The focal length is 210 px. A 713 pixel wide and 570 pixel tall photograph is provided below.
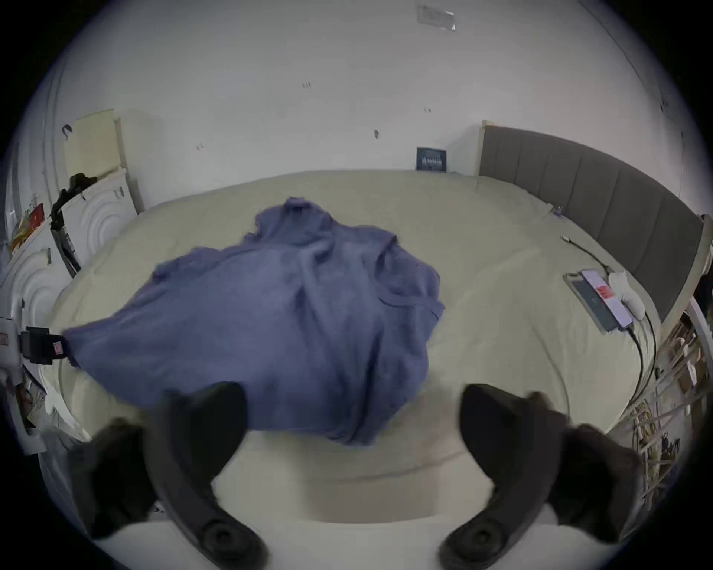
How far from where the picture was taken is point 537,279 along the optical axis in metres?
0.288

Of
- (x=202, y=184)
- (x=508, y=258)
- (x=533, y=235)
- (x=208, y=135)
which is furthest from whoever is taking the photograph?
(x=202, y=184)

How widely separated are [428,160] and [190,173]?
47.63 inches

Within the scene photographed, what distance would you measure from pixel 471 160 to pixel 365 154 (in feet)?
1.711

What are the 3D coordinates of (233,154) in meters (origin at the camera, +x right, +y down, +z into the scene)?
(-0.578, -0.613, 0.757)

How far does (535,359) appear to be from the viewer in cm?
17.9

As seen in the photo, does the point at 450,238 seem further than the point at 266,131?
No

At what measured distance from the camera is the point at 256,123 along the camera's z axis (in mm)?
677

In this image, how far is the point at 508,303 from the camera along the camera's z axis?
249 millimetres

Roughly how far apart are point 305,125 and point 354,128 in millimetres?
209

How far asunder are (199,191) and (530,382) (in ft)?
4.495

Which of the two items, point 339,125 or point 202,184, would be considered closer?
point 339,125

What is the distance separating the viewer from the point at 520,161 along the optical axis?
0.647m

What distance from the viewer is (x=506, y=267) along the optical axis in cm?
31.3

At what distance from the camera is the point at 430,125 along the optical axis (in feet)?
2.381

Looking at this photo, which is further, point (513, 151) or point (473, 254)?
point (513, 151)

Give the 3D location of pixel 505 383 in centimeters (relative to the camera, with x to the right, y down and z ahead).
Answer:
(15.1, 10.0, 16.5)

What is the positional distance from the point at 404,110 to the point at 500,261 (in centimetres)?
79.8

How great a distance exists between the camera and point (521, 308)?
24.0 centimetres

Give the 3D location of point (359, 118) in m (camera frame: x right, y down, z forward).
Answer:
(0.013, -0.705, 0.711)

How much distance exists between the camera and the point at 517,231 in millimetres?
412

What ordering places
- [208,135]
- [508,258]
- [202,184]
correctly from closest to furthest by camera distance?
[508,258], [208,135], [202,184]

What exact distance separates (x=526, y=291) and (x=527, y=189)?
727mm
